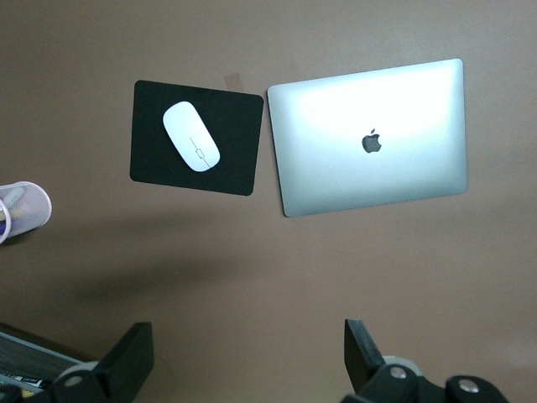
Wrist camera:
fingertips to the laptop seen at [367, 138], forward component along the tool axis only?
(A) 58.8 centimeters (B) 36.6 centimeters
B

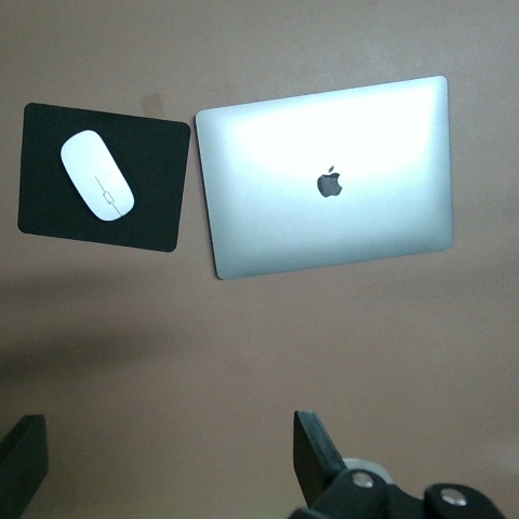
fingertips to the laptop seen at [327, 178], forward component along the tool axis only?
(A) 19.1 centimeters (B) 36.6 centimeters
B

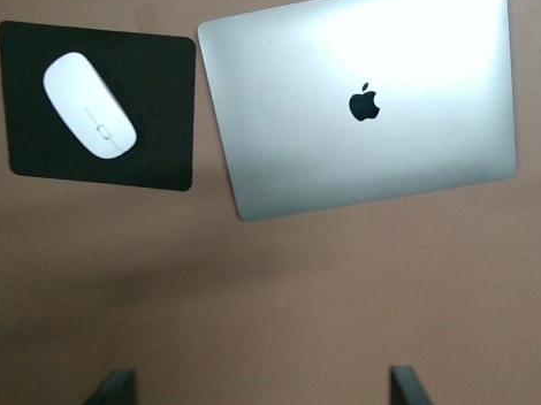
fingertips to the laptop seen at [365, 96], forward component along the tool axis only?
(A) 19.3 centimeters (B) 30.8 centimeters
B

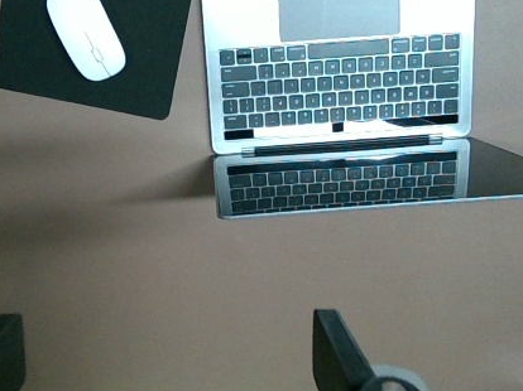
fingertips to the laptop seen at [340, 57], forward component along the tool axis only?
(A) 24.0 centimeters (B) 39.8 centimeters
B

